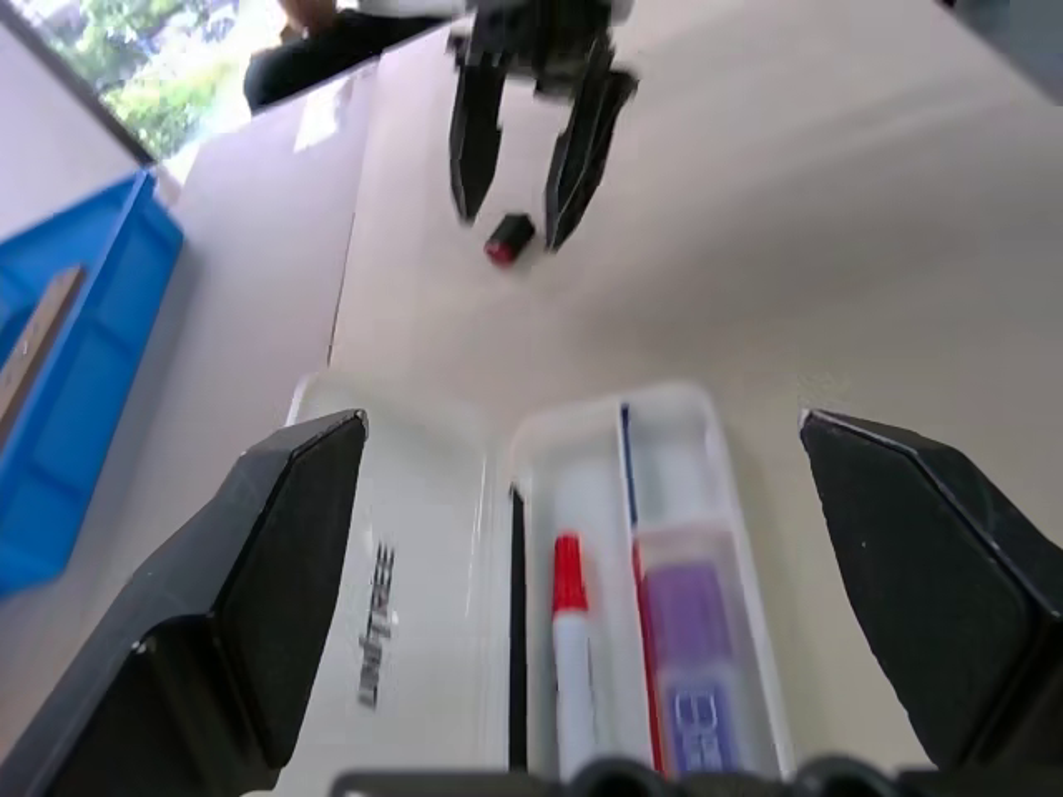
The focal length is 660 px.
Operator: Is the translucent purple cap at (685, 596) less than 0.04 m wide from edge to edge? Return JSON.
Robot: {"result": true}
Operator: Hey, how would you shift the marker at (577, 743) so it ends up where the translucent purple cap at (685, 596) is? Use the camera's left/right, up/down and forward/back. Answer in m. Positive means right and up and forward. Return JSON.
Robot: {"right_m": 0.037, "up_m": 0.044, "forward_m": 0.012}
